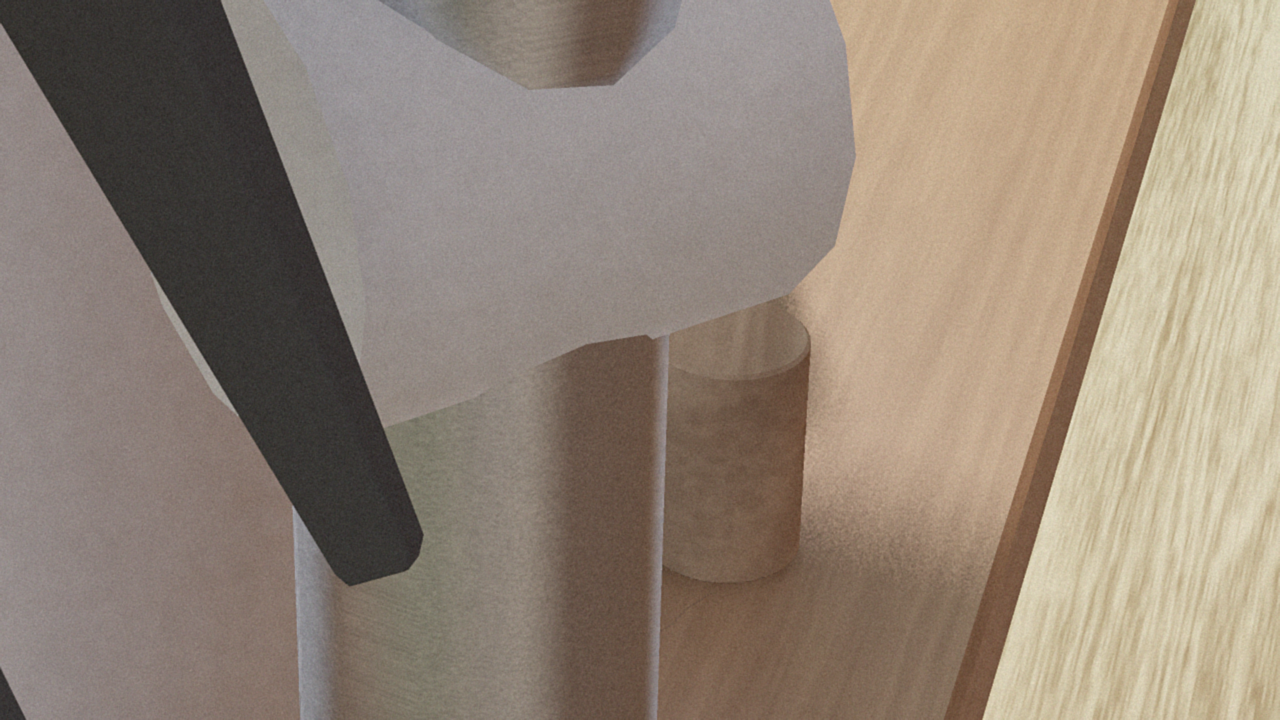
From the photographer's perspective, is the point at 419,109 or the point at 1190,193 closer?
the point at 419,109

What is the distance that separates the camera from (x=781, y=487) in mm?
603

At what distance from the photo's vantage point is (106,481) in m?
0.476

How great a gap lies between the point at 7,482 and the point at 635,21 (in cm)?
13.5

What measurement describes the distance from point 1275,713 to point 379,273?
6.057ft

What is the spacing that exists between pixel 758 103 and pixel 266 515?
0.176m

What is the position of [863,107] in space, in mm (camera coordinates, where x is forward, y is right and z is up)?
(771, 50, 57)

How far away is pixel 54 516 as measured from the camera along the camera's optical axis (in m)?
0.465

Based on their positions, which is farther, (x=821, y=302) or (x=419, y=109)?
(x=821, y=302)

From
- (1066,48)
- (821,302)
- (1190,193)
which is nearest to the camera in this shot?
(821,302)

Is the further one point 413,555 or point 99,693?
point 99,693

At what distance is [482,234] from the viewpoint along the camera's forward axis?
0.355 meters

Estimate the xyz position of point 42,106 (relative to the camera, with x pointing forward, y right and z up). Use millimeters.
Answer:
(437, -76, 32)

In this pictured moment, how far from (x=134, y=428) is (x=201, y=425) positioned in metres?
0.019

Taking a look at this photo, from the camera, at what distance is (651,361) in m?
0.392

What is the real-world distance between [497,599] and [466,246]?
0.055 m

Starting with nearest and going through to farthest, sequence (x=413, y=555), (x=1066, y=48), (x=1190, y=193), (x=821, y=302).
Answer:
(x=413, y=555) < (x=821, y=302) < (x=1066, y=48) < (x=1190, y=193)

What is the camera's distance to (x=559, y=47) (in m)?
0.355

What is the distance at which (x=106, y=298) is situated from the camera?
46.4 centimetres

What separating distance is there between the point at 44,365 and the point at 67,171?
0.027 m

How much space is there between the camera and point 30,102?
434 millimetres

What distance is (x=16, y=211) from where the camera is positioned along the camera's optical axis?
438mm

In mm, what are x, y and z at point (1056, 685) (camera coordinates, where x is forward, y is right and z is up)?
(2151, 262, -205)
